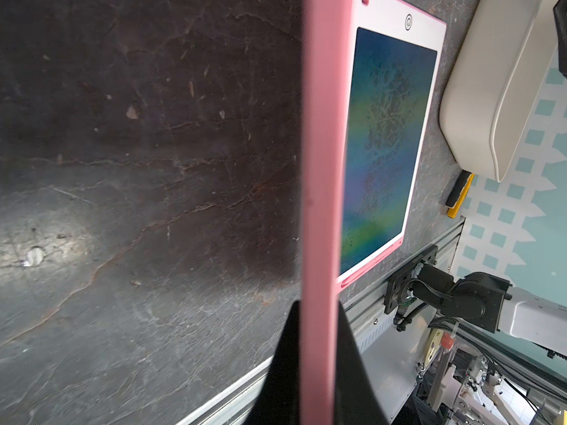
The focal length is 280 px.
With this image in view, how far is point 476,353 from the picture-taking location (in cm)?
72.2

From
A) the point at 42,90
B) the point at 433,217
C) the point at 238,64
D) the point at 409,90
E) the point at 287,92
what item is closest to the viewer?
the point at 42,90

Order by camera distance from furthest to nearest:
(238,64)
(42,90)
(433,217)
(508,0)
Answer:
(433,217) → (508,0) → (238,64) → (42,90)

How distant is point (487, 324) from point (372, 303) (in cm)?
18.4

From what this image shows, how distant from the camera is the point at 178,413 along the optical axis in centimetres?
20.5

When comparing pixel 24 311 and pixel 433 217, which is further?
pixel 433 217

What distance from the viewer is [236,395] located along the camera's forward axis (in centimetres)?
24.5

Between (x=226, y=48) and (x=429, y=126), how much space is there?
1.029 feet

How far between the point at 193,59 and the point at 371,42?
167 mm

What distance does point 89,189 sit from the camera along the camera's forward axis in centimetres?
13.6

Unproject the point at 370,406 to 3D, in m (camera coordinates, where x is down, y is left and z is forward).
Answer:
(0.037, -0.018, 0.057)

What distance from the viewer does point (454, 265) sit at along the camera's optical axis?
2.472ft

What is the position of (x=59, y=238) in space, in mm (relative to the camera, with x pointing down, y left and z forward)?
(10, 99, 134)

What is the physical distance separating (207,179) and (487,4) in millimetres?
457

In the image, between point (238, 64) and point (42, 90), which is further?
point (238, 64)

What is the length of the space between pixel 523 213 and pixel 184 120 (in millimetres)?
780

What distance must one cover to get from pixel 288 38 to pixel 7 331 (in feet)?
0.672

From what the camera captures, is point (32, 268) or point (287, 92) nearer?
point (32, 268)

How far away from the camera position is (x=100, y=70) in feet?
0.415

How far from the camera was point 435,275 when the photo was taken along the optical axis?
1.566 ft

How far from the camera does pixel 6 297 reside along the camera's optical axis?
129mm

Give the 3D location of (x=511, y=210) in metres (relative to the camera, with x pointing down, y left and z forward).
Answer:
(-0.004, -0.561, 0.628)

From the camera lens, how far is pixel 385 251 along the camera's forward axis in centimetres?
37.2
